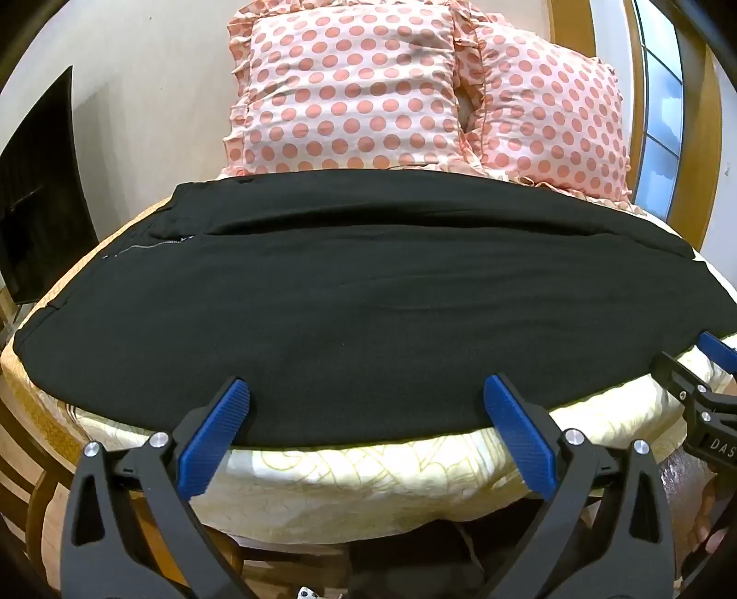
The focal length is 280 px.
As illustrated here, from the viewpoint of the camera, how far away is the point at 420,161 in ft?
1.456

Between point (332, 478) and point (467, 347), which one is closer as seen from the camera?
point (332, 478)

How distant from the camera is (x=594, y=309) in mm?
154

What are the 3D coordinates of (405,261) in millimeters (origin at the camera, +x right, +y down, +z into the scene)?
(26, -28, 196)

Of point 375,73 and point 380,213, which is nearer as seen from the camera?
point 380,213

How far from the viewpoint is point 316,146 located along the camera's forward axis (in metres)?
0.431

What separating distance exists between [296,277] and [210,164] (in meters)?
0.602

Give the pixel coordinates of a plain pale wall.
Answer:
[152,83]

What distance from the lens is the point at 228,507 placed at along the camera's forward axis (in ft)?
0.291

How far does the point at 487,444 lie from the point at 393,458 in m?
0.038

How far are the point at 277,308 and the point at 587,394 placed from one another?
0.173m

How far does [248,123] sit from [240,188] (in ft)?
0.622

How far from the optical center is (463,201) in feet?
0.854

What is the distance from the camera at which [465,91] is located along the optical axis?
0.460m

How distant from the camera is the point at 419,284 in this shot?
0.172 m

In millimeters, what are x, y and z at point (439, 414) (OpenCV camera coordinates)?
(28, 45, 104)

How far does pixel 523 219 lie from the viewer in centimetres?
24.9
